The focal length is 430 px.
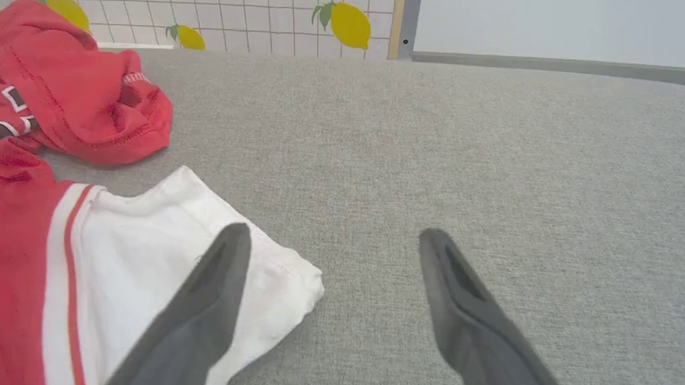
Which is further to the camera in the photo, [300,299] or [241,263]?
[300,299]

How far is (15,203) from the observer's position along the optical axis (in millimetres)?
207

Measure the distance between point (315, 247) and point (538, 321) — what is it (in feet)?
0.358

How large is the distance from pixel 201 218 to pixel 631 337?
0.697 feet

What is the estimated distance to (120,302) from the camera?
0.178 metres

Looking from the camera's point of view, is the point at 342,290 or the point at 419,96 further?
the point at 419,96

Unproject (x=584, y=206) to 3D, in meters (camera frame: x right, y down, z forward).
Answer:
(0.142, 0.009, 0.258)

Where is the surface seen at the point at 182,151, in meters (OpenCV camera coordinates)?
(-0.101, -0.026, 0.268)

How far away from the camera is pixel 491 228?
0.238m

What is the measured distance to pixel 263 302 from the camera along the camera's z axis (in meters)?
0.177

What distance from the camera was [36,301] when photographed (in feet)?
0.579

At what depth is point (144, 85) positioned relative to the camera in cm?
28.8

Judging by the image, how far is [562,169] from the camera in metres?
0.283

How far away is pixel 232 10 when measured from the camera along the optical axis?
2.757ft

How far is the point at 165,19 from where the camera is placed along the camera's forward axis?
0.853 m

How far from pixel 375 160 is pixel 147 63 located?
0.237 metres

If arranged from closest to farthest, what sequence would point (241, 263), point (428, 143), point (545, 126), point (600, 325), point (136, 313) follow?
point (241, 263), point (136, 313), point (600, 325), point (428, 143), point (545, 126)

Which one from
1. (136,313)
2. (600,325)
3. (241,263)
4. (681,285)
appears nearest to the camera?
(241,263)

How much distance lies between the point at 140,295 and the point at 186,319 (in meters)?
0.126

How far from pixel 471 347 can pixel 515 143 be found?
0.822 ft

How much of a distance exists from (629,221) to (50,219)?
1.021 ft

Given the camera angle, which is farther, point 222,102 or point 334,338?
point 222,102

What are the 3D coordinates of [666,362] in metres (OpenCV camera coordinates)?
(0.142, 0.075, 0.190)
